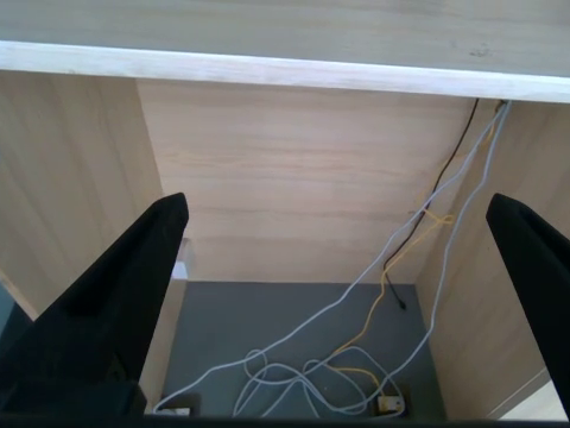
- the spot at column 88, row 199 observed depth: 57 cm
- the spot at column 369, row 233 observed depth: 107 cm
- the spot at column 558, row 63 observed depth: 25 cm
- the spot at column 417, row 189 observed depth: 96 cm
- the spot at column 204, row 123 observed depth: 82 cm
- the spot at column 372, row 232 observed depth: 107 cm
